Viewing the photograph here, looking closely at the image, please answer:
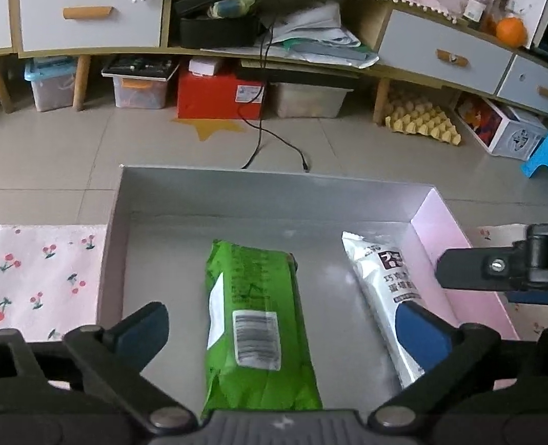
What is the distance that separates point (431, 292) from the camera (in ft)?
0.918

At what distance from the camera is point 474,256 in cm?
14.0

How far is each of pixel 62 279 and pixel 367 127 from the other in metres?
1.033

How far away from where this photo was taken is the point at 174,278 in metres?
0.240

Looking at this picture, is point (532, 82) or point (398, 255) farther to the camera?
point (532, 82)

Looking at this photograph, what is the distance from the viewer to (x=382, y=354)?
234mm

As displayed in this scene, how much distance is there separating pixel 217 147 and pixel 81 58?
1.402 ft

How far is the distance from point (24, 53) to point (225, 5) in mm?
516

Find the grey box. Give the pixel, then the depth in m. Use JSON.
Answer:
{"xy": [270, 187], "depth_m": 0.273}

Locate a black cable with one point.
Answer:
[285,139]

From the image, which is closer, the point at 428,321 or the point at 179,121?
the point at 428,321

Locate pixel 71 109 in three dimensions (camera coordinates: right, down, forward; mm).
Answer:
(-557, -307, 910)

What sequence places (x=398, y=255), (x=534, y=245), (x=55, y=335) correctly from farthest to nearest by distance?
(x=398, y=255) → (x=55, y=335) → (x=534, y=245)

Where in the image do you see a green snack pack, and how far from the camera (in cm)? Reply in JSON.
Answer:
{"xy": [257, 320], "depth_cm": 17.9}

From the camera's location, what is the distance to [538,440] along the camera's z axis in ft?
0.139

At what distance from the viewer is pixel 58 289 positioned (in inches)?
8.47

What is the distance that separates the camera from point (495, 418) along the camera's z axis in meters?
0.051

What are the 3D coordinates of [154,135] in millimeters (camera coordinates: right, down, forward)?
(-296, -212, 891)

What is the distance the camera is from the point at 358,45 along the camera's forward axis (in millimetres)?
896

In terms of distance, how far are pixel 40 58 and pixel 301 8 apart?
0.708 meters
